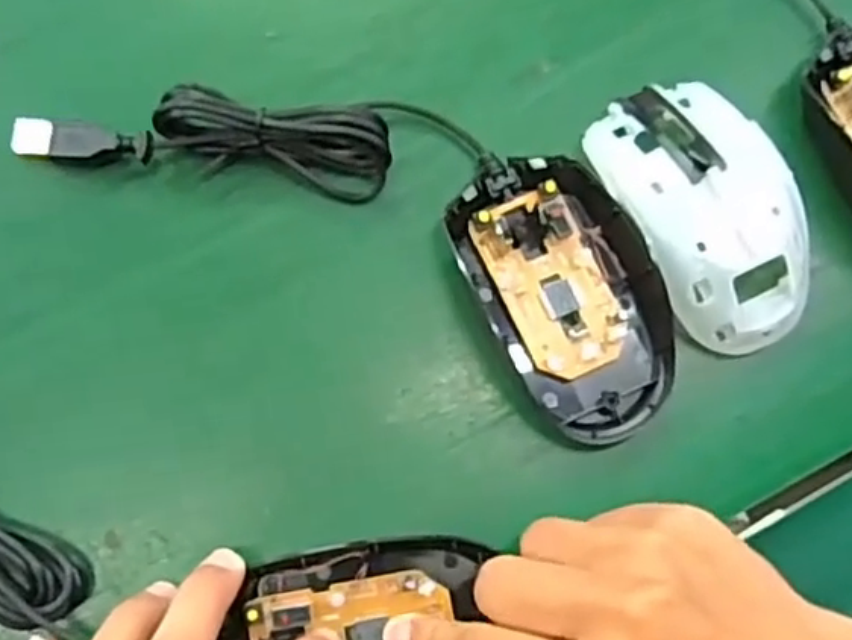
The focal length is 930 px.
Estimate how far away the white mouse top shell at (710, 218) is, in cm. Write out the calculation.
Endpoints: (645, 86), (785, 335)
Actual size ≈ 10.2 cm
Size in the image = √((785 − 645)² + (335 − 86)²) = 286 px
Distance from the camera = focal length × actual size / size in the image = 930 × 10.2 / 286 = 33.2 cm
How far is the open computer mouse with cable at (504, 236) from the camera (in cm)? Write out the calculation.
Endpoints: (17, 120), (629, 437)
Actual size ≈ 24.7 cm
Size in the image = √((629 − 17)² + (437 − 120)²) = 689 px
Distance from the camera = focal length × actual size / size in the image = 930 × 24.7 / 689 = 33.3 cm
